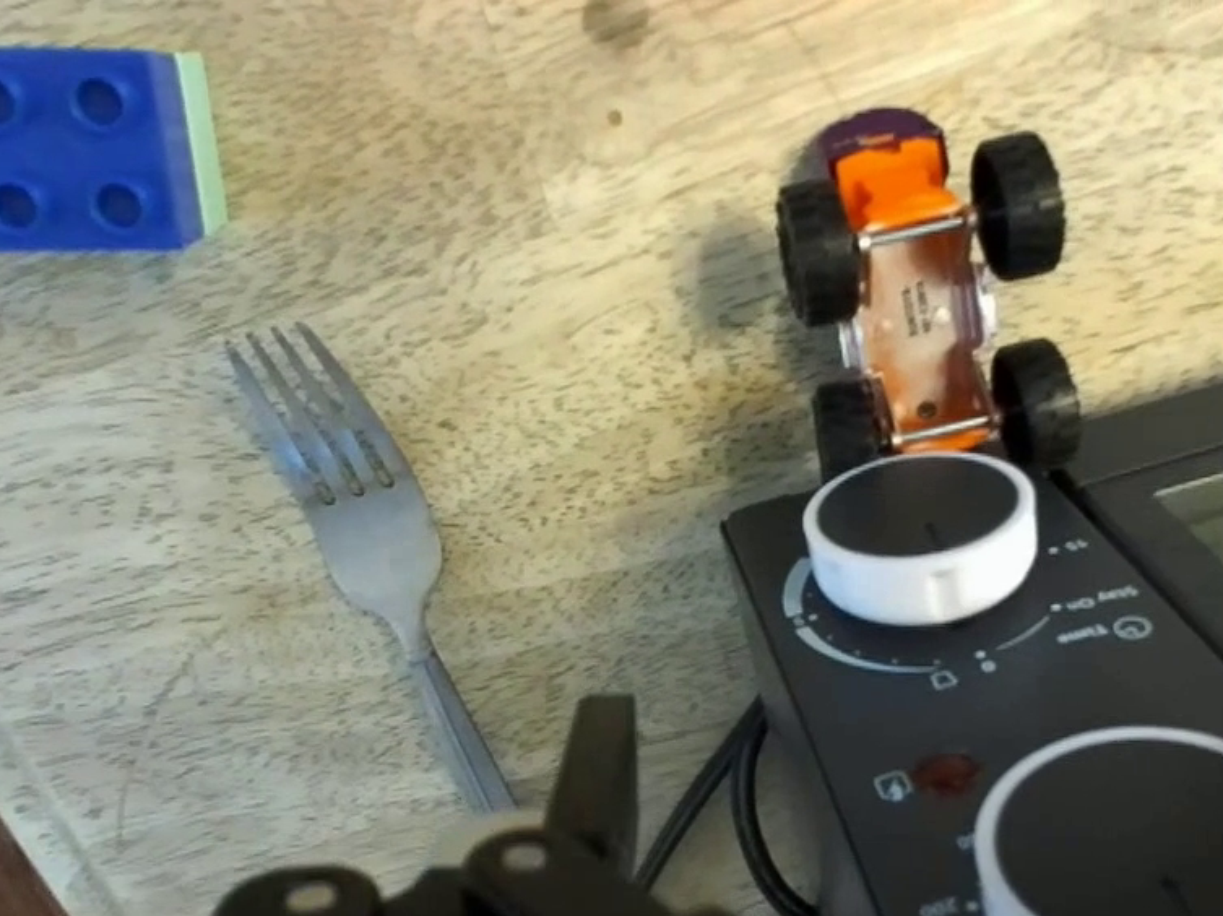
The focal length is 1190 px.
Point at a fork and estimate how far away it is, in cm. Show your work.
Location: (380, 518)
Endpoints: (340, 590), (439, 535)
Size in pixels = sqrt((439 - 340)^2 + (590 - 535)^2) = 113 px
Physical size ≈ 2.7 cm
Distance from the camera = focal length * physical size / size in pixels = 1190 * 2.7 / 113 = 28.4 cm
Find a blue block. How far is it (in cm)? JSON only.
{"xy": [78, 156], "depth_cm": 19.7}
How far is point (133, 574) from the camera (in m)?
0.272
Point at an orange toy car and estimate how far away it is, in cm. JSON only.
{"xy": [916, 309], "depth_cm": 24.5}
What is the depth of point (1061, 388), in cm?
23.6
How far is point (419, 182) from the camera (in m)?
0.248
